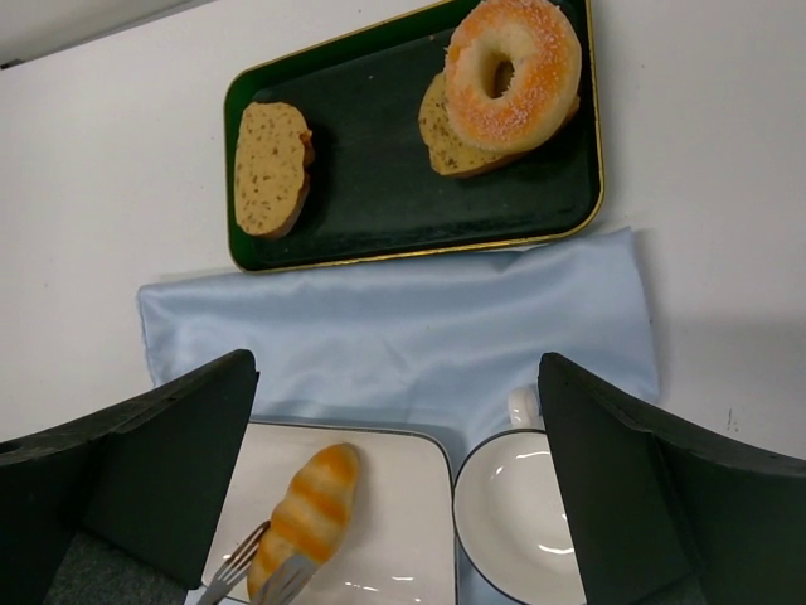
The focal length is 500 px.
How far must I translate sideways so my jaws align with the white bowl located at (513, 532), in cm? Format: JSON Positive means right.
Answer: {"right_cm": 7.3}
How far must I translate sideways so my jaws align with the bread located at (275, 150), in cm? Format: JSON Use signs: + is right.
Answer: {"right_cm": -11.2}
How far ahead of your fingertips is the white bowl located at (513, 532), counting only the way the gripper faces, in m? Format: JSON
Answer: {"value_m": 0.013}
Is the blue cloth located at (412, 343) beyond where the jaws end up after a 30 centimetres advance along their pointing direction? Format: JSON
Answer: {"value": false}
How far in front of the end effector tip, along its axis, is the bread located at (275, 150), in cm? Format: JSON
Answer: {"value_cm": 27.6}
